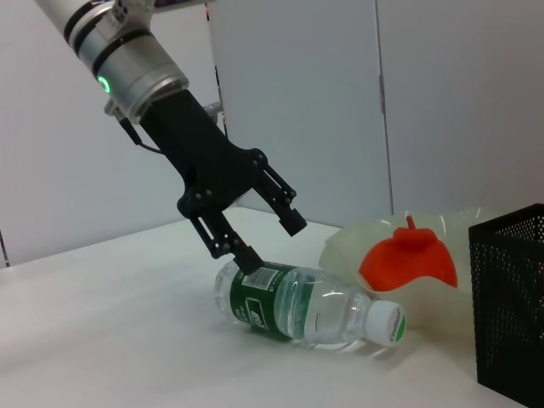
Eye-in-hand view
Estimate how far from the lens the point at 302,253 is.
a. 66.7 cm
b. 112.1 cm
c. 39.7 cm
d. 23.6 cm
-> a
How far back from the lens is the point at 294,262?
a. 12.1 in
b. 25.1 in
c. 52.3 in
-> b
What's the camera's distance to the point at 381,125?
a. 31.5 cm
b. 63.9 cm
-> b
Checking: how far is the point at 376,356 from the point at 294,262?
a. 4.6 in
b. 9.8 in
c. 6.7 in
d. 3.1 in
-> b
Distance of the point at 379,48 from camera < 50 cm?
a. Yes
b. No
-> b
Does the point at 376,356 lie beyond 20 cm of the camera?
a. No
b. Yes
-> b
